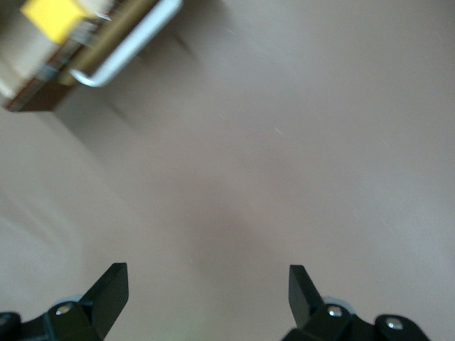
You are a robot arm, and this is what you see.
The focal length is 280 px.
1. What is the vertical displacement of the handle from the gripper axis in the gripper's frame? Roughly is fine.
Up by 20cm.
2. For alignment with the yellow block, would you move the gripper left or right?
Left.
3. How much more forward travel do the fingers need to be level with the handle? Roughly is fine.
20cm.
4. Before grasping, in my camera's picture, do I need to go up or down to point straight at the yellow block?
Up.
